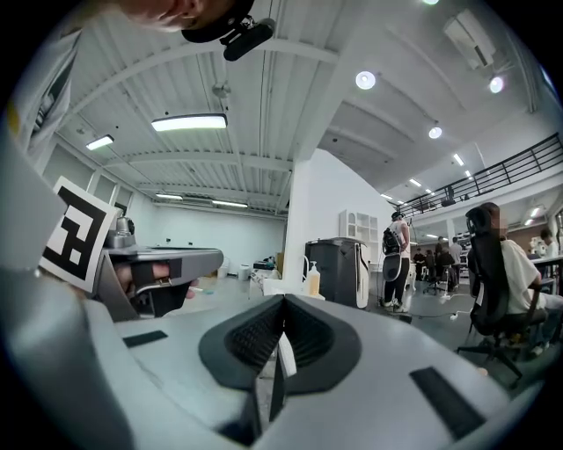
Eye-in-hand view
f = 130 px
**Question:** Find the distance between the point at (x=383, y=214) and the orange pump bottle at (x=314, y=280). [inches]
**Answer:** around 139.0 inches

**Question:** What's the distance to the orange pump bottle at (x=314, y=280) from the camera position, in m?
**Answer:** around 0.989 meters

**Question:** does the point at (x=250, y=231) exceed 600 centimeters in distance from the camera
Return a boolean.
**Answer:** false

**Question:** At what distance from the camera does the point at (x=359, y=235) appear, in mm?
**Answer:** around 2795 millimeters

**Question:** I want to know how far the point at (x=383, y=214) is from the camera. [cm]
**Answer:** around 324.5 centimeters

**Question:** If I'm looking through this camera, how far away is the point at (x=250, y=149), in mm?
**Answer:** around 2177 millimeters

